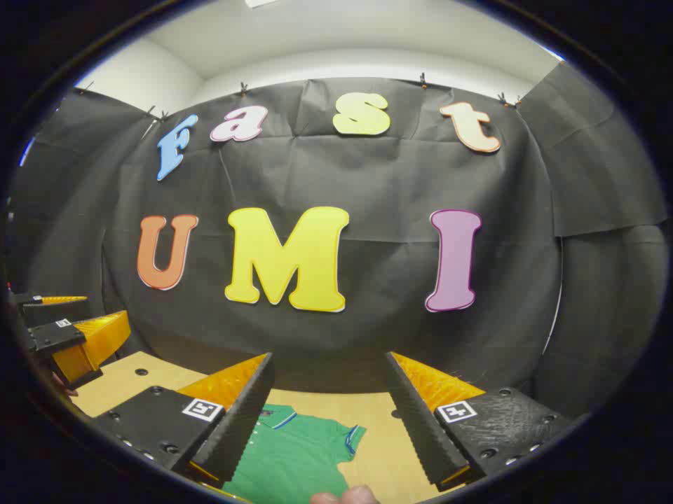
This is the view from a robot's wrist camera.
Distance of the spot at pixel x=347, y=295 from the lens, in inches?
The spot at pixel x=347, y=295 sits about 22.2 in away.
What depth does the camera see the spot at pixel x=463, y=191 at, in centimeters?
It's roughly 59.8 cm from the lens.
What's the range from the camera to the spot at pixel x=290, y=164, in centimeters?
Around 65.8 cm.
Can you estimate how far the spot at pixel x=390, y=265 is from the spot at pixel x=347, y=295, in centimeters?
14.1 cm
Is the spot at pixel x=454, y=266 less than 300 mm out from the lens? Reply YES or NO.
NO
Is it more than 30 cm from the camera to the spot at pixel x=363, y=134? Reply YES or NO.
YES
